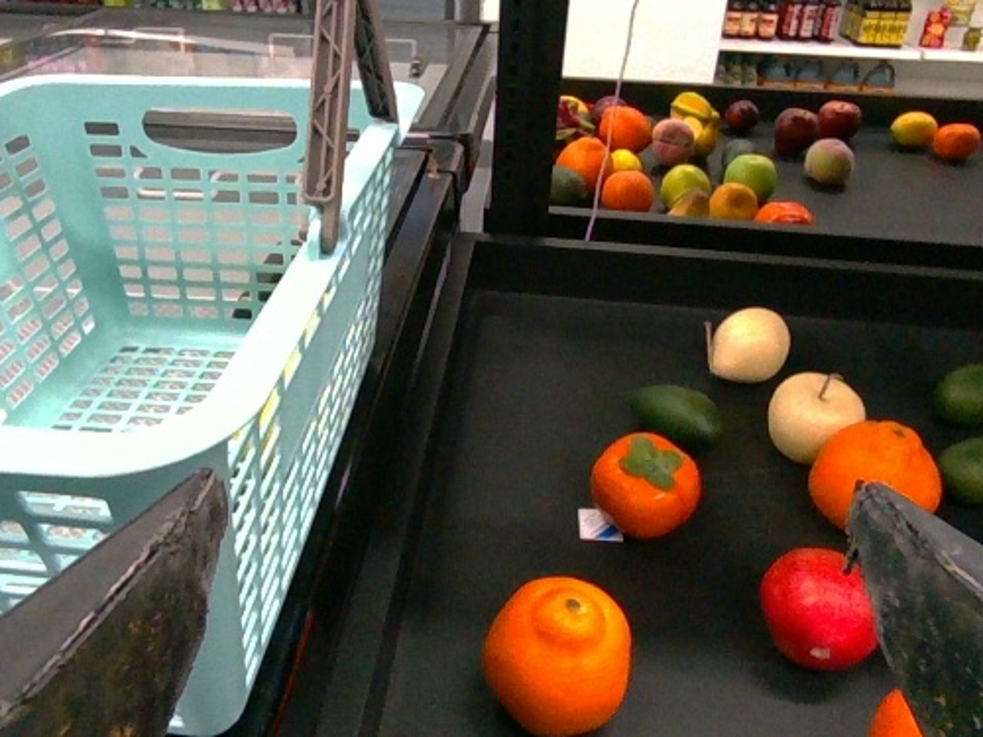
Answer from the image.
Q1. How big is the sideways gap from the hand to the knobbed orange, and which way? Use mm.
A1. Right: 43mm.

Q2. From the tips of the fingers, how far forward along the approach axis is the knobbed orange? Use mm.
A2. 225mm.

